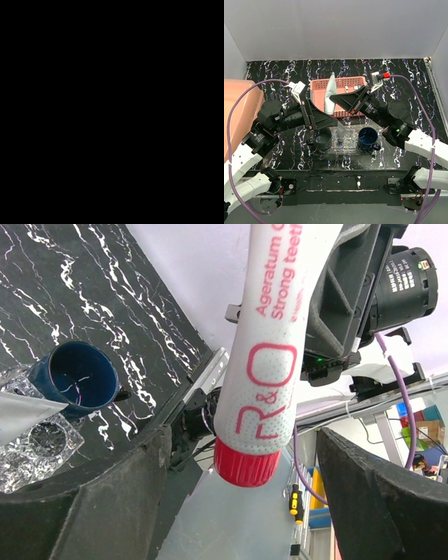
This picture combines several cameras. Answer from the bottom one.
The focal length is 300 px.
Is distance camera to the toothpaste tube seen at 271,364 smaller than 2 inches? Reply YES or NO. NO
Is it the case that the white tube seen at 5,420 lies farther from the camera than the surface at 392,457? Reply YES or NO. NO
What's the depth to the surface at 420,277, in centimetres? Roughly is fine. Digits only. 21
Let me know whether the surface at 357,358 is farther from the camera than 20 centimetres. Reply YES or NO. YES
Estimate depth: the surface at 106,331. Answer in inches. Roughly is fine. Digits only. 21
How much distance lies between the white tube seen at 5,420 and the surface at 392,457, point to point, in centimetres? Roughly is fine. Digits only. 80
